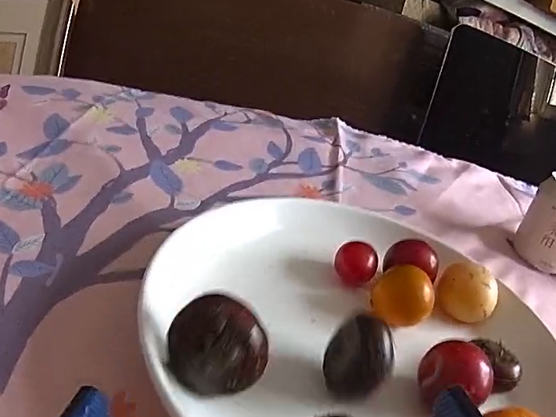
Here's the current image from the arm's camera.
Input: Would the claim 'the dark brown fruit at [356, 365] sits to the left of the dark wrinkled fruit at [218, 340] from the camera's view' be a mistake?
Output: Yes.
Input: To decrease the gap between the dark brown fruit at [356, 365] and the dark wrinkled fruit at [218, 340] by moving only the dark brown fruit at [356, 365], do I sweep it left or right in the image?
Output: Left.
